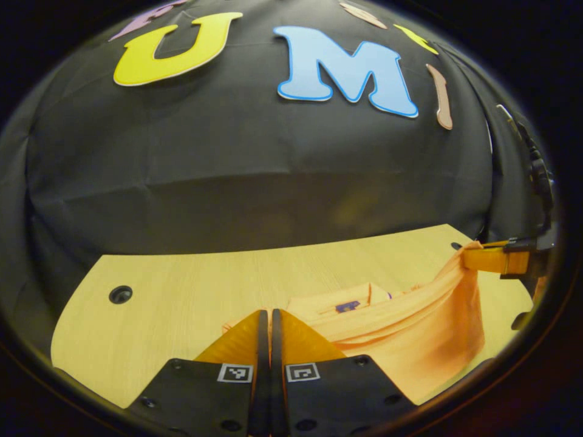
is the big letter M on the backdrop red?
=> No, it's blue.
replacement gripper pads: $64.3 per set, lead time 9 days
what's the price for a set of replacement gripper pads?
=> A set of replacement gripper pads costs $64.3.
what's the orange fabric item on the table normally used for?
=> Wearing as clothing
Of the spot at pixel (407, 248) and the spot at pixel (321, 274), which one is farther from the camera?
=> the spot at pixel (407, 248)
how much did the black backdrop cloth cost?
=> The photo doesn't show what the backdrop cost, so I can't tell.
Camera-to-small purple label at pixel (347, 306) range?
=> 27.2 centimeters
